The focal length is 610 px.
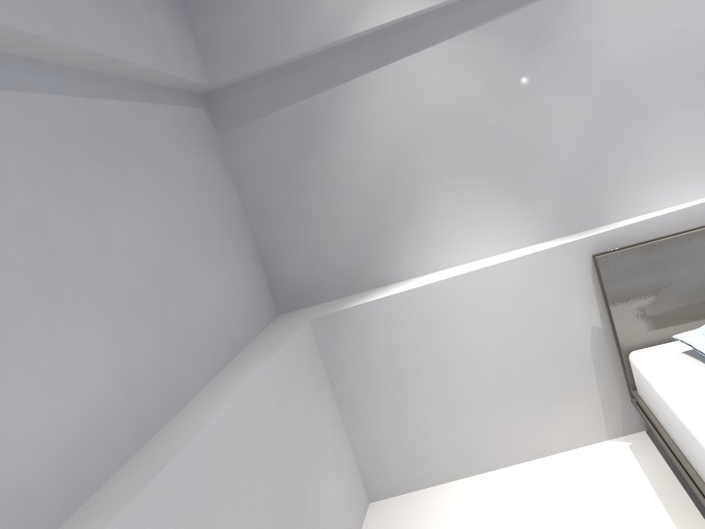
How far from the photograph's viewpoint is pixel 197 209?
2423 millimetres

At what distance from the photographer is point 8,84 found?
1.56m

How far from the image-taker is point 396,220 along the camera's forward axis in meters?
2.80

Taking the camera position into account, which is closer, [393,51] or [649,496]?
[649,496]

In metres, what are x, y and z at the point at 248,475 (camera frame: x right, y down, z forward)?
(-0.31, 0.64, 1.84)

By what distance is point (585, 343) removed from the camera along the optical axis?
262cm

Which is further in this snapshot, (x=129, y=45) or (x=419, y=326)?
(x=419, y=326)

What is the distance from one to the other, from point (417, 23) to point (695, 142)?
127 centimetres

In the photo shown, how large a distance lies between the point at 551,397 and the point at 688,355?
0.59 m

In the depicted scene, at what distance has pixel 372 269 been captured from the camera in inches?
113

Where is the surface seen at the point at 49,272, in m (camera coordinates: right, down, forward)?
(-0.75, 0.02, 1.51)

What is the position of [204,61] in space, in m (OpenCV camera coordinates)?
(-0.66, -0.90, 2.70)

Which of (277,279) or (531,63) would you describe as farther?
(277,279)

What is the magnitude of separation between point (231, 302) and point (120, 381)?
0.86 meters

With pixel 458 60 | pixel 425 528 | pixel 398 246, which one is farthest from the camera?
pixel 398 246

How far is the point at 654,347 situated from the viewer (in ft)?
8.00

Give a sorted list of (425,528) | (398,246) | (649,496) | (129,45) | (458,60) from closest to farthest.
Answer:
(129,45)
(649,496)
(425,528)
(458,60)
(398,246)

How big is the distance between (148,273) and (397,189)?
4.10ft

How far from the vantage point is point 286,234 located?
2.90 m

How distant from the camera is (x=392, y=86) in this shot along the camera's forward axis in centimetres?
270

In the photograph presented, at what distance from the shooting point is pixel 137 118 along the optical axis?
2.16 m

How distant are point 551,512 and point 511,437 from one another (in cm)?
43

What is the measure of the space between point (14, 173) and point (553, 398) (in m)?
2.22
